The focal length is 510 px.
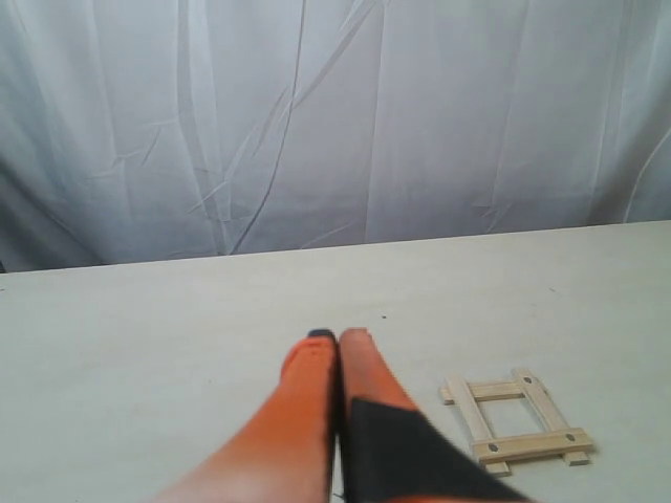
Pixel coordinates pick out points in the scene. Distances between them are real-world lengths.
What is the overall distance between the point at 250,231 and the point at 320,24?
0.364m

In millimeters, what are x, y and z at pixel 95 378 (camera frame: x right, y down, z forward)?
(-233, 148, 511)

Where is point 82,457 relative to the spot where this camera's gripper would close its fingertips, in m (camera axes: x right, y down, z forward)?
(-0.208, 0.156, 0.308)

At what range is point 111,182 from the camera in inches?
32.65

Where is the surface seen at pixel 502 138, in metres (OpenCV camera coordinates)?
(0.310, -0.164, 0.950)

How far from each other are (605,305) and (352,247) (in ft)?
1.193

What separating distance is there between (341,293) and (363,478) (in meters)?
0.625

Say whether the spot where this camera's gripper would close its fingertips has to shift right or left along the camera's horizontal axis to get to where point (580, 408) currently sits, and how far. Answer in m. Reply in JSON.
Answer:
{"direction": "right", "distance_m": 0.244}

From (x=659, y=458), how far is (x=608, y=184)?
72.4 centimetres

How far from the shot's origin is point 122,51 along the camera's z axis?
2.421 ft

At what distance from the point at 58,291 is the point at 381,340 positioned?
0.403 meters

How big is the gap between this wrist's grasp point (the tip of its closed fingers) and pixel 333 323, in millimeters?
509

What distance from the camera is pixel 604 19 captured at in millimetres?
871

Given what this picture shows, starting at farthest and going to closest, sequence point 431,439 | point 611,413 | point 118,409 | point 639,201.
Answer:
point 639,201, point 611,413, point 118,409, point 431,439

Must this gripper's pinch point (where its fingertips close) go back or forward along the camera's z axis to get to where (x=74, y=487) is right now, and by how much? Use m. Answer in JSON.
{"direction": "forward", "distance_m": 0.281}

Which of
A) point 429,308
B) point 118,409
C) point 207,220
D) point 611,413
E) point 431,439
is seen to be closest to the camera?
point 431,439

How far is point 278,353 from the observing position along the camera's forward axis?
56.3cm

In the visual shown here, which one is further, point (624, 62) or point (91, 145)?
point (624, 62)

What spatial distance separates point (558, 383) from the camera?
0.551m

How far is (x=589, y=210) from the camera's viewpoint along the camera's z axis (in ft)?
3.598

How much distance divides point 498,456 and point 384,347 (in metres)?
0.172

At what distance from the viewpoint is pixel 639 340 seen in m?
0.635

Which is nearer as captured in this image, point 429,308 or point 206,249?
point 429,308

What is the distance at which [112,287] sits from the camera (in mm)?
665

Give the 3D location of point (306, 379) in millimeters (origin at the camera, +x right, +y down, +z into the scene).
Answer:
(-5, 27, 91)

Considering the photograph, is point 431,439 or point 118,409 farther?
point 118,409

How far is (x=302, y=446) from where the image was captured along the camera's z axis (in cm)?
7.1
